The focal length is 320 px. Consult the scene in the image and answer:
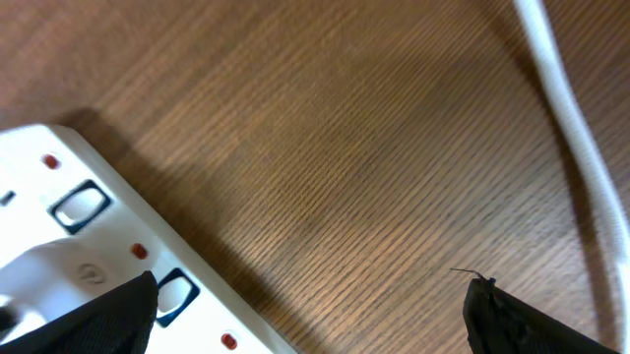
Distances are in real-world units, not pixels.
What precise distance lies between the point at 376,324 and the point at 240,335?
6.4 cm

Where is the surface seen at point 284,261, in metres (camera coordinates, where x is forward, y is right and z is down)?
(0.155, -0.013, 0.041)

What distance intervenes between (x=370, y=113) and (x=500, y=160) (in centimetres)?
6.7

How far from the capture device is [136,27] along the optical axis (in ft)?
0.521

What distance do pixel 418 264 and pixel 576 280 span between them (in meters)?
0.075

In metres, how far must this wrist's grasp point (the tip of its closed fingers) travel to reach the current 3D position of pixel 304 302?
0.066

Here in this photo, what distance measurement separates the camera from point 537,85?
0.152m

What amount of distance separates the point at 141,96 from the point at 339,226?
11.7 cm

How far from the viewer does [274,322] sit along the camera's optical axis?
15.5cm

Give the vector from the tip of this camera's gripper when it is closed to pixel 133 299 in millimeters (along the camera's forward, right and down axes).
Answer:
(-13, -46, -3)

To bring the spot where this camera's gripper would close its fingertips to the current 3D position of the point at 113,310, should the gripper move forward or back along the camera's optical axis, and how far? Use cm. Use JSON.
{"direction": "back", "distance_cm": 2.1}

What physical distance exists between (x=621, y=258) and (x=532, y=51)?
10.7 cm

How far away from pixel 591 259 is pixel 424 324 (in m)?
0.085

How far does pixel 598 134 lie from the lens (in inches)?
5.95

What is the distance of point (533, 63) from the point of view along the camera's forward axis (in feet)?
0.500

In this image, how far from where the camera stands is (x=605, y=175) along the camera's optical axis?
0.494 feet

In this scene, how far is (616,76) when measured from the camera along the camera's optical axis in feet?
0.495

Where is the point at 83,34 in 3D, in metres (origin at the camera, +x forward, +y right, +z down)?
(0.159, -0.115, -0.071)

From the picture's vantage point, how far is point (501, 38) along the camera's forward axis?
0.502ft

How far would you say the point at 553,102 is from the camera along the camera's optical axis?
15.2 centimetres

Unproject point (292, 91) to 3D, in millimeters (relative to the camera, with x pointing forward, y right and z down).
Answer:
(156, -9, -41)

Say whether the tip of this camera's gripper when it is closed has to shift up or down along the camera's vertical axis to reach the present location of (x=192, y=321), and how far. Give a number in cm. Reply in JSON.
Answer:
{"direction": "down", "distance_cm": 2.6}
